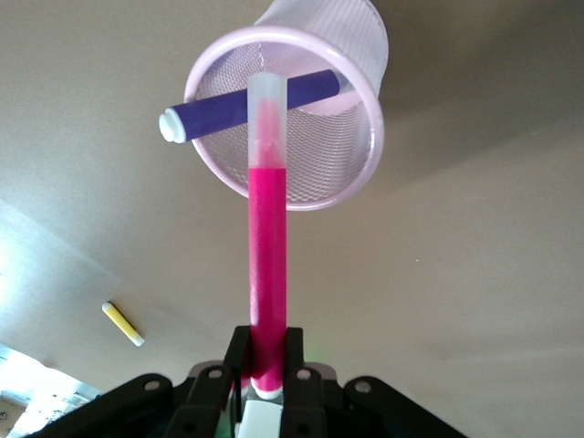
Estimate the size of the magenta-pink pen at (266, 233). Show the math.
Real span ~ 12.6 cm
Opposite edges: (266, 73), (266, 399)
Apparent span = 399 - 73 = 326 px
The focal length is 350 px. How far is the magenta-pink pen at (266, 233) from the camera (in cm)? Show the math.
Distance = focal length * real span / apparent span = 350 * 12.6 / 326 = 13.5 cm
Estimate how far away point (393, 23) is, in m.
0.200
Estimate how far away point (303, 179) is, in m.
0.186
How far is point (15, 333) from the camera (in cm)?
83.5
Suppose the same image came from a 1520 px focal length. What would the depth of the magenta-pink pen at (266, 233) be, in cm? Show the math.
Distance = focal length * real span / apparent span = 1520 * 12.6 / 326 = 58.7 cm
